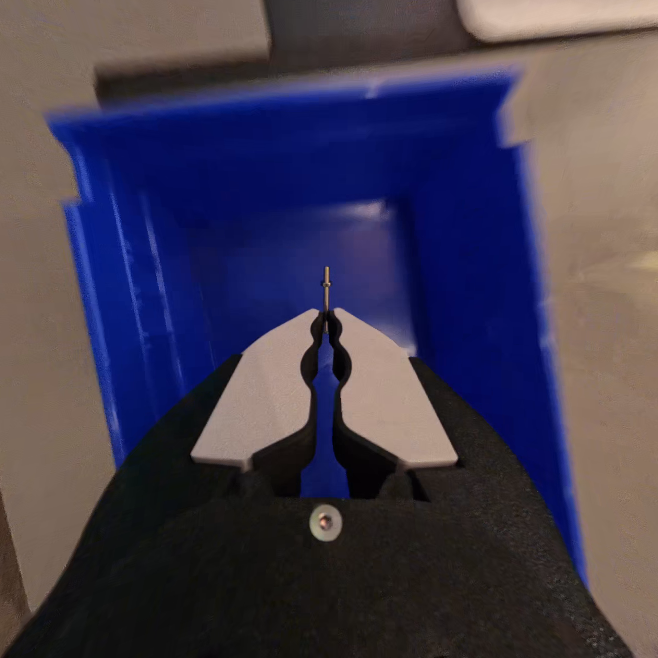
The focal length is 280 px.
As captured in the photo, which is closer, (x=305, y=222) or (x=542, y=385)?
(x=542, y=385)

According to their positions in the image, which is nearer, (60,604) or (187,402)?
(60,604)

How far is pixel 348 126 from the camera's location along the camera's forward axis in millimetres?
145

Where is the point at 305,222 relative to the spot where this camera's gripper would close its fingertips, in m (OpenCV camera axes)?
(-0.019, -0.080, 0.083)

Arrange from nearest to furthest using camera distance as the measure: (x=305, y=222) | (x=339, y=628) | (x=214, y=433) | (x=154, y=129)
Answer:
(x=339, y=628), (x=214, y=433), (x=154, y=129), (x=305, y=222)

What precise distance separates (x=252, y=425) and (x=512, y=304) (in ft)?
0.50

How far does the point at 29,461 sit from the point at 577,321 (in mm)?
470

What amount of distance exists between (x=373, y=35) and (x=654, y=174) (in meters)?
0.28

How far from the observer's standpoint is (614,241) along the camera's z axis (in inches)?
9.81

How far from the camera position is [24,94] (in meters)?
0.20

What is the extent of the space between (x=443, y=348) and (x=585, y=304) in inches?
5.72

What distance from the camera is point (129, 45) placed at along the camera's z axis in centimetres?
21.0

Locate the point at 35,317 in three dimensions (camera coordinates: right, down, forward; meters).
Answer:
(-0.225, -0.009, 0.211)

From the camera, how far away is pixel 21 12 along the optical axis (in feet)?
0.67

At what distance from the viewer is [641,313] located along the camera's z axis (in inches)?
9.98

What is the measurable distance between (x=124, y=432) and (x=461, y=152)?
237mm

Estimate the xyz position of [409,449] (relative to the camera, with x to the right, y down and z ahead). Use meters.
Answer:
(0.019, 0.029, 0.066)

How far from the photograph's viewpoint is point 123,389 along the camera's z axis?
130mm

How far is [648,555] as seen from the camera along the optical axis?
25.8cm

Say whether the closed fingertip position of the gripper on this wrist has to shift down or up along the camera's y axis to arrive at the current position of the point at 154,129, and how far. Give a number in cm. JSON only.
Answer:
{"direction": "up", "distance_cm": 8.2}

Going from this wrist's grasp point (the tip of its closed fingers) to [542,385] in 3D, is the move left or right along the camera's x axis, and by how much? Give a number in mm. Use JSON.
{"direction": "right", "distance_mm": 113}

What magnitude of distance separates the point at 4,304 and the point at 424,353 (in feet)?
1.09

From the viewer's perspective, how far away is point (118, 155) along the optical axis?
135mm

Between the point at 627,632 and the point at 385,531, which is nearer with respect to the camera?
the point at 385,531

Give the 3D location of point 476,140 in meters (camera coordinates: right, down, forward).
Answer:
(0.084, -0.107, 0.157)

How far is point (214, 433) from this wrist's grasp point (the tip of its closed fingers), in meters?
0.09

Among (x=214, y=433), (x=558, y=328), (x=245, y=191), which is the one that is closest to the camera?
(x=214, y=433)
